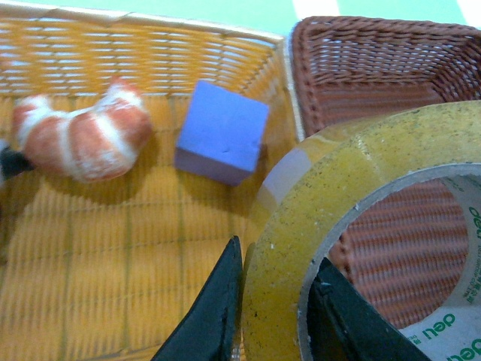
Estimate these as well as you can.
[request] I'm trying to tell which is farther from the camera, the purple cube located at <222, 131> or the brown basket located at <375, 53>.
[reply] The brown basket.
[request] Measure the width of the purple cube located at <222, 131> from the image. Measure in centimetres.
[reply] Around 6 centimetres.
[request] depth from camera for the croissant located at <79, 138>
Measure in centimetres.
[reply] Around 21 centimetres.
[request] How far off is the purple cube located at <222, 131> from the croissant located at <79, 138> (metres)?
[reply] Around 0.10 metres.
